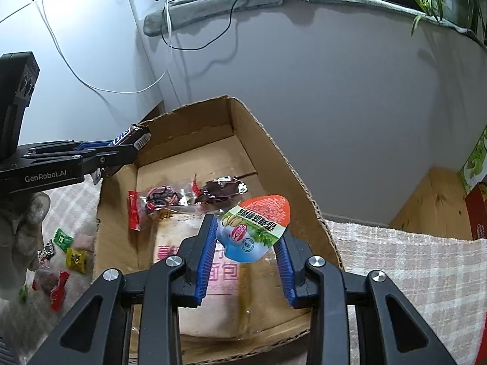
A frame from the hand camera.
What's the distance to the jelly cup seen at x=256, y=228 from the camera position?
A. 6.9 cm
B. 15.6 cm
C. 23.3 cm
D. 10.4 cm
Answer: D
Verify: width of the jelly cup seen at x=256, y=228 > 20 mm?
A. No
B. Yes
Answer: B
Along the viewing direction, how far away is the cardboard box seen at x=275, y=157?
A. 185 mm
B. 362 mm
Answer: A
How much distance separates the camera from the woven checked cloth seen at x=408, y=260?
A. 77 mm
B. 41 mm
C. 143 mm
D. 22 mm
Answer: C
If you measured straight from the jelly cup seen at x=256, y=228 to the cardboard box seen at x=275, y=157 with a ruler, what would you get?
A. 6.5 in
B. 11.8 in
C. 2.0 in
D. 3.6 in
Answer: D
